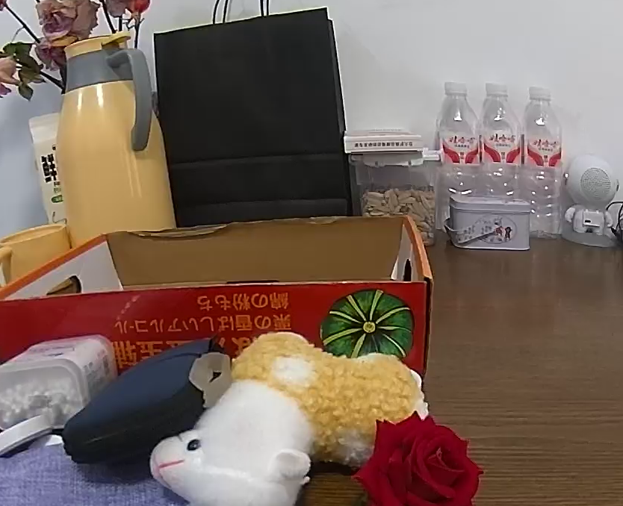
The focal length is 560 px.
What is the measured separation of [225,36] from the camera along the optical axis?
73.1 cm

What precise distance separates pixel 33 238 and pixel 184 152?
0.807ft

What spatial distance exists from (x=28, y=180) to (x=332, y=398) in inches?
34.67

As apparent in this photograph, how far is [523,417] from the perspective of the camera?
1.023 feet

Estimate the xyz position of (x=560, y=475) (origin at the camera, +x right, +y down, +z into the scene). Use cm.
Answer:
(13.4, 10.7, 25.5)

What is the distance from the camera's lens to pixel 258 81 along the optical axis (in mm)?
735

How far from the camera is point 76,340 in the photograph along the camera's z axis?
0.35 meters

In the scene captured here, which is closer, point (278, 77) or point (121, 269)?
point (121, 269)

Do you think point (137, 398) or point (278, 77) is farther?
point (278, 77)

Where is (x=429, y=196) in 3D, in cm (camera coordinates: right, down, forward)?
(15.3, -7.8, 72.1)

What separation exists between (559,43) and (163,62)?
0.58 m

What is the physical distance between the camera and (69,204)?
2.155 feet

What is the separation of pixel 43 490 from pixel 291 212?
57.4 cm

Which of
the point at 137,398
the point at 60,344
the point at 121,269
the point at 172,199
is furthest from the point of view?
the point at 172,199

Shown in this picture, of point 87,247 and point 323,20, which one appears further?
point 323,20

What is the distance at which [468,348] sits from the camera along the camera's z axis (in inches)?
16.24

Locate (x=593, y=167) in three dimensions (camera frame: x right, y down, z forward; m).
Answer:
(0.409, -0.146, 0.738)

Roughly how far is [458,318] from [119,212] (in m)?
0.41

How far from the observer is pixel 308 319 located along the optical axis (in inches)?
13.84

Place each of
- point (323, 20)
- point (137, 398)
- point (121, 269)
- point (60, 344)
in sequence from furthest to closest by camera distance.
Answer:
point (323, 20) > point (121, 269) > point (60, 344) > point (137, 398)

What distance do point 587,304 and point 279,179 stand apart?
42.7 centimetres

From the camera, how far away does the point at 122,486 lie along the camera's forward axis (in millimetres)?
236

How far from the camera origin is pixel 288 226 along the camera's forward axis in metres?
0.57
